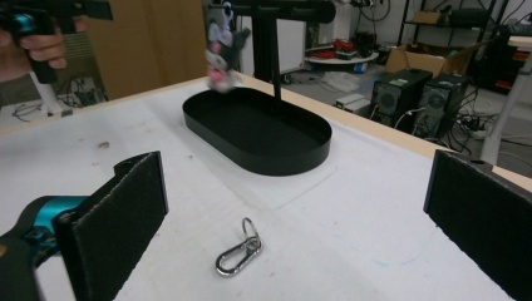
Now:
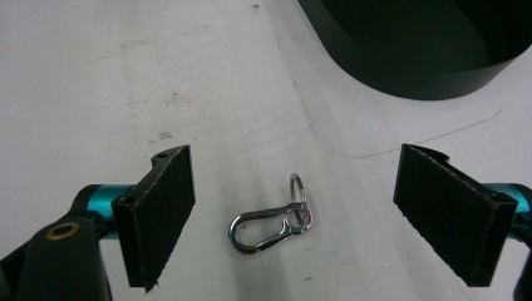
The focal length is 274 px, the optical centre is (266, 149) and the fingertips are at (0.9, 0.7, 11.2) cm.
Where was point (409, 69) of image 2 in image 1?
[284, 158]
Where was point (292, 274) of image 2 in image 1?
[262, 275]
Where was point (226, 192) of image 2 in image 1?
[206, 250]
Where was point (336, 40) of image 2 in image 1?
[245, 158]
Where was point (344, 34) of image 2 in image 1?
[246, 153]
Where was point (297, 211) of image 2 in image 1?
[252, 242]
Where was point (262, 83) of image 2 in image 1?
[208, 191]
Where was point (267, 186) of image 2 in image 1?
[230, 238]
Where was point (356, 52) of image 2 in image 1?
[256, 159]
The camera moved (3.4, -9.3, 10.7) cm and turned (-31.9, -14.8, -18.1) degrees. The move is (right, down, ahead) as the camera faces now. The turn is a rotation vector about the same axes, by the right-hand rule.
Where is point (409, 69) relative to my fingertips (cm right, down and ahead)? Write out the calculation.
In image 1: (284, 158)
Lens distortion: small
Without the rotation = (284, 158) rotated by (31.9, 14.8, 18.1) degrees = (391, 8)
Shift in y = 8 - 69 = -61 px
Pixels from centre = 8 - 149 = -141 px
Depth = (focal length × move down - pixels from centre × move ahead) / shift = (274 × (-9.3) - (-141) × 10.7) / (-61) = (-2548.2 - (-1508.7)) / (-61) = -1039.5 / (-61) = 17.0 cm
Right of the camera = (x - centre x) × depth / focal length = (409 - 266) × 17.0 / 274 = 8.9 cm
Down from the camera = (y - centre y) × depth / focal length = (69 - 149) × 17.0 / 274 = -5.0 cm
From the fingertips = (right, down, depth) - fingertips = (8.9, -5.0, 17.0) - (0.9, 0.7, 11.2) = (8.0, -5.7, 5.8) cm
Between the fingers? no
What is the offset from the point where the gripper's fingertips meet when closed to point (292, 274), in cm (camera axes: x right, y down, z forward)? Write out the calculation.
In image 1: (262, 275)
Lens distortion: small
Without the rotation = (262, 275) rotated by (31.9, 14.8, 18.1) degrees = (319, 121)
Shift in y = 121 - 274 = -153 px
Pixels from centre = 121 - 149 = -28 px
Depth = (focal length × move down - pixels from centre × move ahead) / shift = (274 × (-9.3) - (-28) × 10.7) / (-153) = (-2548.2 - (-299.6)) / (-153) = -2248.6 / (-153) = 14.7 cm
Right of the camera = (x - centre x) × depth / focal length = (292 - 266) × 14.7 / 274 = 1.4 cm
Down from the camera = (y - centre y) × depth / focal length = (274 - 149) × 14.7 / 274 = 6.7 cm
From the fingertips = (right, down, depth) - fingertips = (1.4, 6.7, 14.7) - (0.9, 0.7, 11.2) = (0.5, 6.0, 3.5) cm
Between the fingers? no
